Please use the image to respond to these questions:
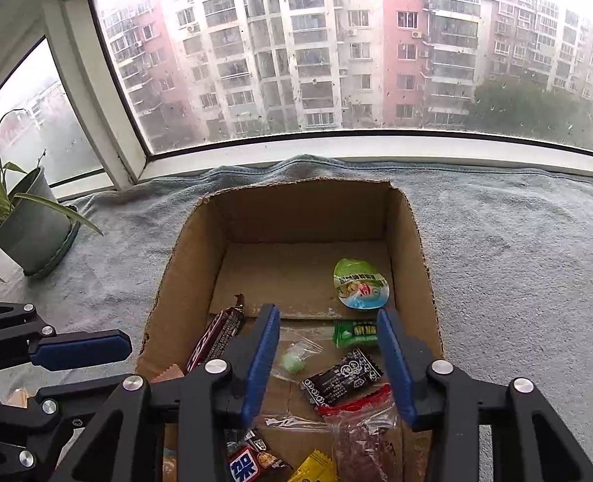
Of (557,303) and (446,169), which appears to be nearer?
(557,303)

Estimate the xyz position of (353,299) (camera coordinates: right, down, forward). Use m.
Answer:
(0.039, 0.040, 0.191)

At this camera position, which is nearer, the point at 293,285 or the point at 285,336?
the point at 285,336

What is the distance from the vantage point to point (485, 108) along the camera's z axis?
0.908 feet

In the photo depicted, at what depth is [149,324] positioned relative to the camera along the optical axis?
16.4 cm

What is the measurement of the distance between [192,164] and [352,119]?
0.225 m

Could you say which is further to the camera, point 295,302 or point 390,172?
point 390,172

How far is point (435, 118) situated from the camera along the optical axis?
0.306m

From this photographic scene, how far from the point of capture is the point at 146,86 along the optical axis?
0.309 meters

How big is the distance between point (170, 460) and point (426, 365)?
17.1 cm

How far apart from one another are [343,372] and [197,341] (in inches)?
4.59

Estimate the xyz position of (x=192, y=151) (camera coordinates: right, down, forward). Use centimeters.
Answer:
(-15.3, -13.0, 38.2)

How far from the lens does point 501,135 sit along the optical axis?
29.7cm

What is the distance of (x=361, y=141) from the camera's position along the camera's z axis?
333 mm

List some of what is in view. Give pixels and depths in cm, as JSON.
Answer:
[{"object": "cardboard box", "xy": [426, 300], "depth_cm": 14.9}, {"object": "jelly cup", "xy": [361, 284], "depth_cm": 19.7}, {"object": "red-trimmed bag", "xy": [364, 448], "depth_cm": 11.3}, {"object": "black packet", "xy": [343, 376], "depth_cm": 17.1}, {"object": "grey blanket", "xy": [555, 272], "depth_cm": 19.0}, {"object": "green packet", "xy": [355, 333], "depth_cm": 19.3}]

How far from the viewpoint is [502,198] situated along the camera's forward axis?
0.259 m

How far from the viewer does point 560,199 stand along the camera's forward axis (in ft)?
0.792

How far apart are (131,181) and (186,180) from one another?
0.110 m
